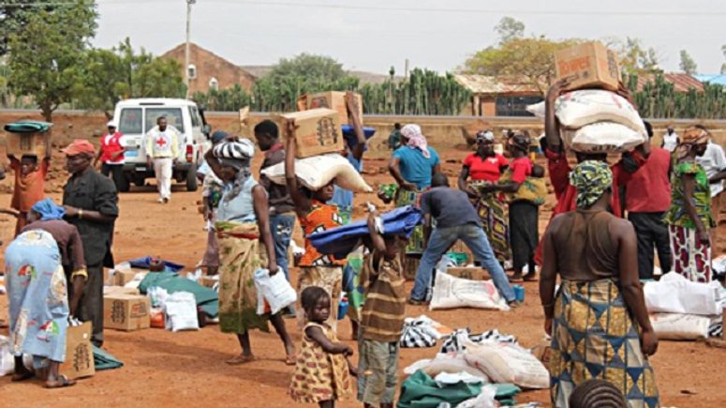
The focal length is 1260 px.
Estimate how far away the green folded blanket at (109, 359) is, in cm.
964.1
